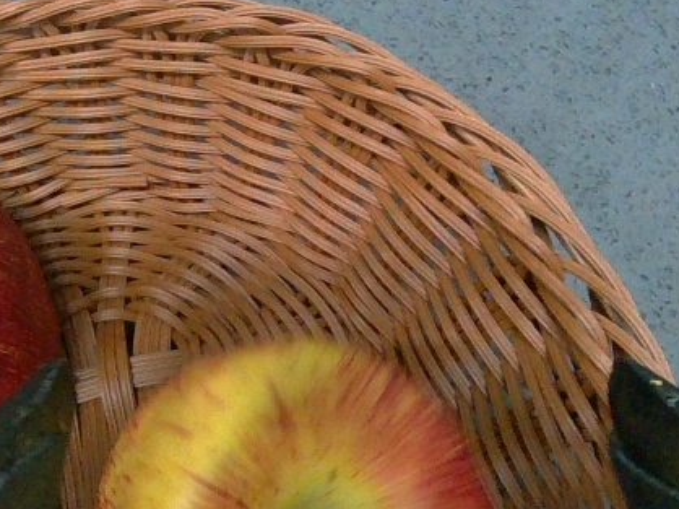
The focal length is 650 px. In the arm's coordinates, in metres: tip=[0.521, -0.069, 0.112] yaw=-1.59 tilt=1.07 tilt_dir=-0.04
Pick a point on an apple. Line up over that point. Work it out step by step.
Apple: pixel (299, 483)
Going straight down, the gripper lands at: (323, 383)
Gap right in the picture: about -0.004 m
Gap up in the picture: about -0.016 m
Picture right, in the arm's axes = (cos(yaw), sin(yaw)) = (cos(-1.59), sin(-1.59)) = (-0.019, -1.000)
Picture up, in the arm's axes = (-sin(yaw), cos(yaw)) = (1.000, -0.019)
Move = gap right * picture right + gap up * picture up = -0.004 * (-0.019, -1.000) + (-0.016) * (1.000, -0.019) = (-0.016, 0.004) m
Goal = tip + move = (0.521, -0.069) + (-0.016, 0.004) = (0.505, -0.065) m
Distance to move = sqrt((-0.016)^2 + 0.004^2) = 0.016 m
Lined up before the move (within 0.02 m)? 0.016 < 0.02, so yes
